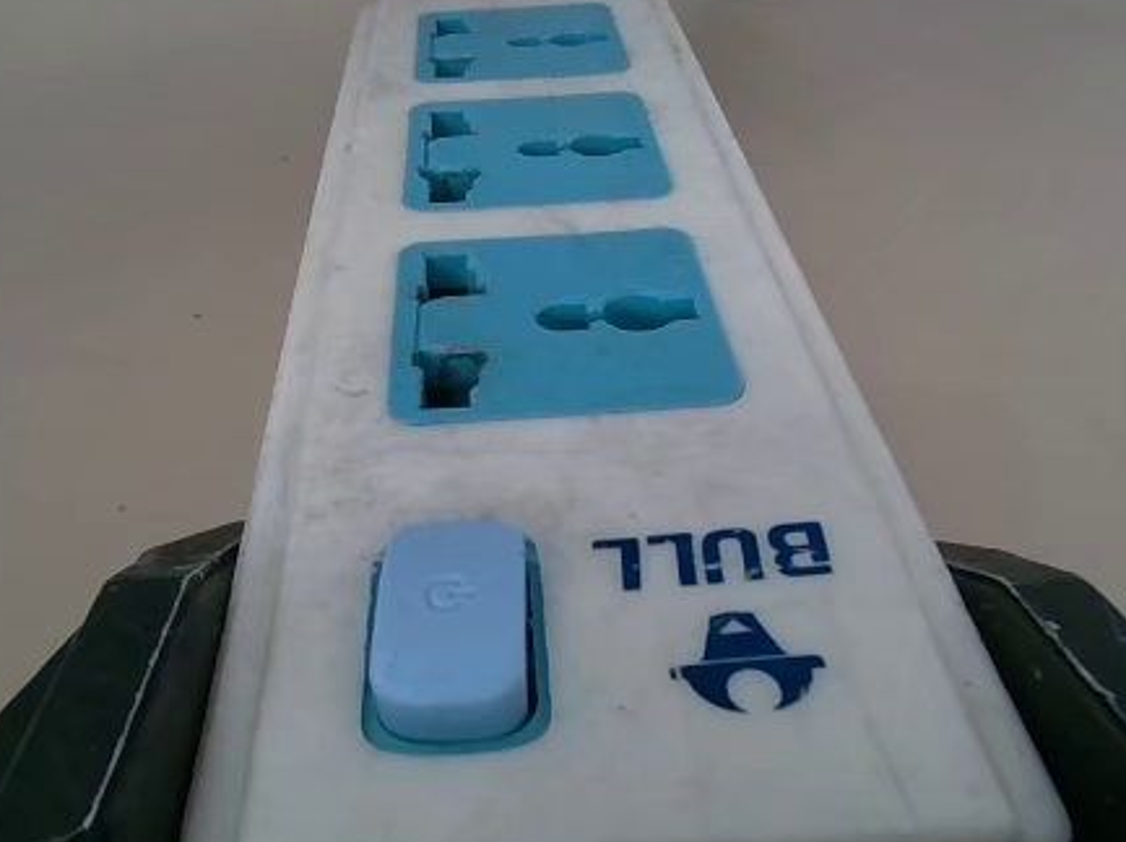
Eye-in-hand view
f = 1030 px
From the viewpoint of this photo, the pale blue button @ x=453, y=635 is 2.7 in away.
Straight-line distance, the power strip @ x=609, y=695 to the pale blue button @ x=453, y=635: 0.4 in.
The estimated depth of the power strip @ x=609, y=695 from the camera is 2.7 in.
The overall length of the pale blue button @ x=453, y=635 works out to 0.6 in.
